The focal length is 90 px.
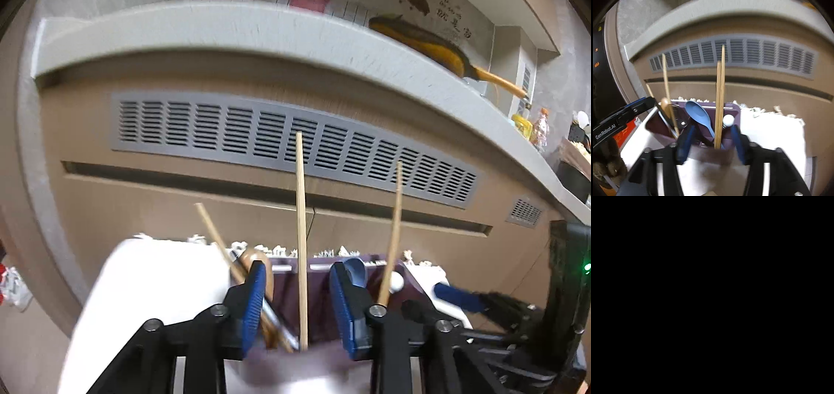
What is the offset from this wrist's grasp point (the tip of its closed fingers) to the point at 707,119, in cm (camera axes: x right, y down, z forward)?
(-1.2, -0.2, 5.0)

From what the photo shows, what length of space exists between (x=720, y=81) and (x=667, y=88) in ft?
0.357

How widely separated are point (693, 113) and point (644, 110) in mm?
92

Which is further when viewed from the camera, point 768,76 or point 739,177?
point 768,76

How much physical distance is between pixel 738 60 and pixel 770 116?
0.178 metres

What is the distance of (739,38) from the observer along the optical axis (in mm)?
166

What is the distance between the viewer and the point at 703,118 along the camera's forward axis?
0.177 metres

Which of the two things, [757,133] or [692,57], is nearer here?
[757,133]

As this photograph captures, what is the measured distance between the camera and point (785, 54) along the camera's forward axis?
0.466 feet

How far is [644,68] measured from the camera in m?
0.353

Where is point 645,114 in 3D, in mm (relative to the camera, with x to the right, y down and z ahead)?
(-456, 81, 506)

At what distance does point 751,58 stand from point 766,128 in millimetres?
182

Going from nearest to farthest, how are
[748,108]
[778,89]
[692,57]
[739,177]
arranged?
1. [739,177]
2. [778,89]
3. [692,57]
4. [748,108]

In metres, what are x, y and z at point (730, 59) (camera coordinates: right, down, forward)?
(0.041, -0.105, 0.209)

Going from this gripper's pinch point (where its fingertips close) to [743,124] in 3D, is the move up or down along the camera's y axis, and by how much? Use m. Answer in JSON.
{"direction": "down", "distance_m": 0.024}

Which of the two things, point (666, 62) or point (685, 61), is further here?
point (666, 62)

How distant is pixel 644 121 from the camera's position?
12.19 inches

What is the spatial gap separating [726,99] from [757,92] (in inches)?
4.05

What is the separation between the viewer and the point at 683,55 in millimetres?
246

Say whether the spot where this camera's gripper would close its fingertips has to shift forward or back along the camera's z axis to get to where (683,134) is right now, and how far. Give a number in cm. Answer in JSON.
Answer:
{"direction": "back", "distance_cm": 3.5}

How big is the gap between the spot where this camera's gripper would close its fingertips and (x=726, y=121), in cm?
2.3

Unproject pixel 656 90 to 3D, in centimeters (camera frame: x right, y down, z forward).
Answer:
(-30.2, -6.2, 42.5)

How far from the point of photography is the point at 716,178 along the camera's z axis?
0.144 metres

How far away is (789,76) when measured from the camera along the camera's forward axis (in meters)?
0.168

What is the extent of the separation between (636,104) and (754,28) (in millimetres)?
266

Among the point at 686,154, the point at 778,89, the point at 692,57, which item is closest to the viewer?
the point at 686,154

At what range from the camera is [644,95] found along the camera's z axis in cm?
49.4
